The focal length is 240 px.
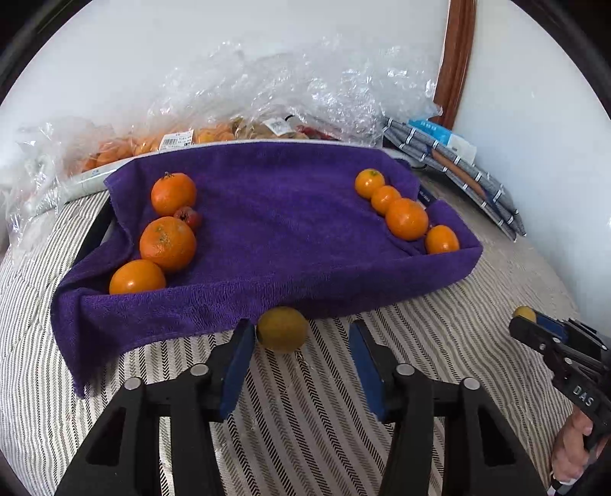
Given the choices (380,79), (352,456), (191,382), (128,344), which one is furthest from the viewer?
(380,79)

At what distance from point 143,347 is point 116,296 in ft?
0.131

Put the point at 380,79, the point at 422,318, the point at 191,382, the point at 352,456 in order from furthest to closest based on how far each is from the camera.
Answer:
the point at 380,79 > the point at 422,318 > the point at 352,456 > the point at 191,382

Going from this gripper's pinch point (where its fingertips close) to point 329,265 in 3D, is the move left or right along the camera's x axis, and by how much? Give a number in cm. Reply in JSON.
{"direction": "right", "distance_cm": 2.0}

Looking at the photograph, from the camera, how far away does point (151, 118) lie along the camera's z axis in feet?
0.878

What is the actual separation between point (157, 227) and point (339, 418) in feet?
0.528

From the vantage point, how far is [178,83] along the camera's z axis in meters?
0.253

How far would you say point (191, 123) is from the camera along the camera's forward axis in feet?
0.937

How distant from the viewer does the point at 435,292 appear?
0.174 meters

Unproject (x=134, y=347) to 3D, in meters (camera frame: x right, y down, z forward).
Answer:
(-0.103, 0.051, 0.112)

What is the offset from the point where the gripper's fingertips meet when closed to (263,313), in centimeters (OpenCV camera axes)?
(-2.0, -0.9, -0.8)

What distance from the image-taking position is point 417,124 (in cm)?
40.3

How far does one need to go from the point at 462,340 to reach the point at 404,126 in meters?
0.335

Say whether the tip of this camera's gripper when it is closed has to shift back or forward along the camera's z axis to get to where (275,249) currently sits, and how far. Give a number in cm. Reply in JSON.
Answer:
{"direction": "forward", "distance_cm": 4.4}

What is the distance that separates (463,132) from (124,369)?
2.554ft

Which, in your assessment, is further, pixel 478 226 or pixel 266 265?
pixel 478 226

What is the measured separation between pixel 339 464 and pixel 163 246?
0.532ft

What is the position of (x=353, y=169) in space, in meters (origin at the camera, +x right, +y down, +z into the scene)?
(0.065, -0.120, 0.277)

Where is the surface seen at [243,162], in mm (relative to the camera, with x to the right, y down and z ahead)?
(-67, -118, 246)

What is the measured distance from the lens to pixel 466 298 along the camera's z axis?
0.563 feet

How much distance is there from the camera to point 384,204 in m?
0.209

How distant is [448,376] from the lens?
0.404 feet

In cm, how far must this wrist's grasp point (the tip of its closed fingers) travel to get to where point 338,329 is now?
2.7

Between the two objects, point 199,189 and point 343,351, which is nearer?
point 343,351

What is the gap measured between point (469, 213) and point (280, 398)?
0.361 meters

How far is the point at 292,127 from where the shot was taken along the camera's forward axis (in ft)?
1.053

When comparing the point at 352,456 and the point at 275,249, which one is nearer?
the point at 352,456
